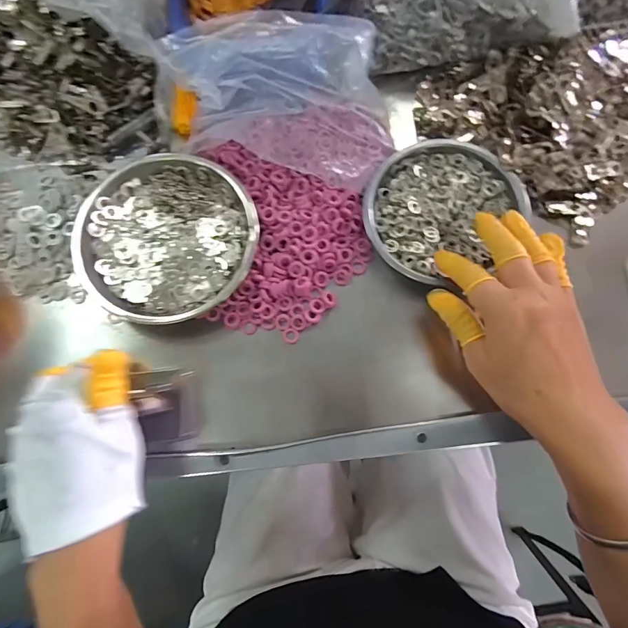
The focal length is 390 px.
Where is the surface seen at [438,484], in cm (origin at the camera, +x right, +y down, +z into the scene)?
(12.6, 17.4, 38.7)

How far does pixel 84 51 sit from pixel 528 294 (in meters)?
0.404

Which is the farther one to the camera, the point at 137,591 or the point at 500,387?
the point at 137,591

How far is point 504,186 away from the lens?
0.341 m

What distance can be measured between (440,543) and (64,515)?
0.340m

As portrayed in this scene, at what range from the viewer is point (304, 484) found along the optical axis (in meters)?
0.397

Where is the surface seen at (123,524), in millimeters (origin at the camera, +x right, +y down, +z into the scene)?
(-121, 134, 237)

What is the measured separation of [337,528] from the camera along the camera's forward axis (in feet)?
1.393

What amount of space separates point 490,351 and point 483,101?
0.792ft

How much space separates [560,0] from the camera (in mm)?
340

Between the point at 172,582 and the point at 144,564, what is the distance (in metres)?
0.082

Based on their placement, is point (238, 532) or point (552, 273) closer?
point (552, 273)

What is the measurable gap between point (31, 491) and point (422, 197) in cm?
35.1

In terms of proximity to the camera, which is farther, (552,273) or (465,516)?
(465,516)

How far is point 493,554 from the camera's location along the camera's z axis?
38.2 centimetres

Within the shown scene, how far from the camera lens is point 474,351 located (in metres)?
0.273

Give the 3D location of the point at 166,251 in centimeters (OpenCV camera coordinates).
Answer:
(-12.6, -5.1, 33.4)

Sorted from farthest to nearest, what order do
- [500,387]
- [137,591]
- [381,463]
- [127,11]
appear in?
[137,591], [381,463], [127,11], [500,387]

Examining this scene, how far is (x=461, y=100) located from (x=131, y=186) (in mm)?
306

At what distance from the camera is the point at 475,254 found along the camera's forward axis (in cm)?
33.8

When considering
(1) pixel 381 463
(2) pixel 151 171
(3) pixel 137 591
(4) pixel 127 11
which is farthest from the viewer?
(3) pixel 137 591

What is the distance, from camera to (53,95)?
349mm

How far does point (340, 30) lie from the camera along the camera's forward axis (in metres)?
0.305
